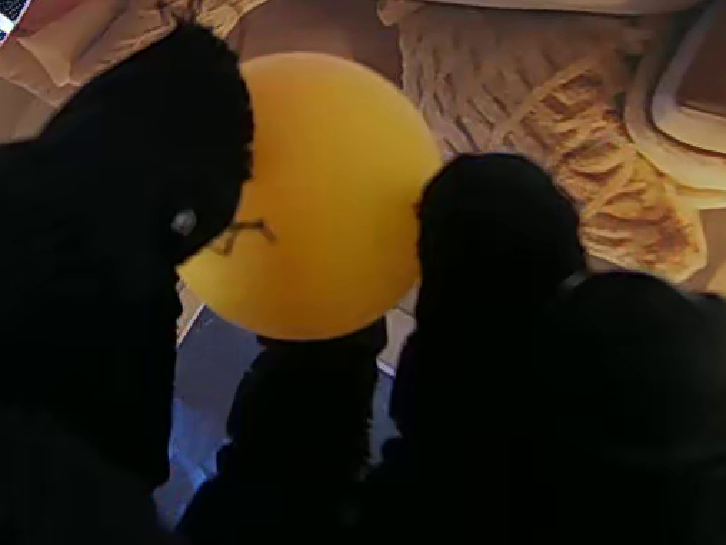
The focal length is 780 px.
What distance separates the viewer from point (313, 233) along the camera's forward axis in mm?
113

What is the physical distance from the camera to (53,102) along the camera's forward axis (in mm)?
826

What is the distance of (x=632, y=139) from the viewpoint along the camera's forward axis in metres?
0.51

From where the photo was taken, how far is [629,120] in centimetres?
51.6

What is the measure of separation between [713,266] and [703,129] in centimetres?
8.5

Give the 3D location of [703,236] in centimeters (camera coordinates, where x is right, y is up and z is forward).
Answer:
(17.6, 2.1, 46.8)

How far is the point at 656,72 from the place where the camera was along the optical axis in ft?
1.72

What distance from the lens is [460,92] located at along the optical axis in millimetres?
579

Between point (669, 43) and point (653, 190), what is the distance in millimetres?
104

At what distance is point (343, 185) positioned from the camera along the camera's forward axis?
113mm

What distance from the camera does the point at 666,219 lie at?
1.573 ft

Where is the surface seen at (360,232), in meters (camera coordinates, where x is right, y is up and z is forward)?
(-0.001, 0.006, 0.115)

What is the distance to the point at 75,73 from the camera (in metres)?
0.84

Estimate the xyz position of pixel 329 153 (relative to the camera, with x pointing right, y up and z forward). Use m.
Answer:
(-0.005, 0.017, 0.113)
